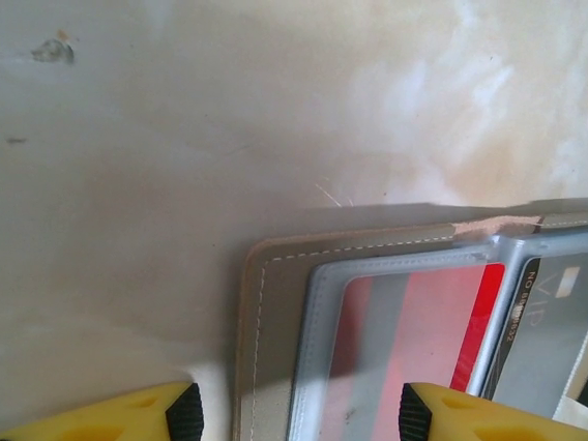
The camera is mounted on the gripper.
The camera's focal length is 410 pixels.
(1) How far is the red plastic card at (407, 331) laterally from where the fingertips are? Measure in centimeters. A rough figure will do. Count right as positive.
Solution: 3
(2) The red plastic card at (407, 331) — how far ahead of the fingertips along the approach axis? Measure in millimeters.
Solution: 18
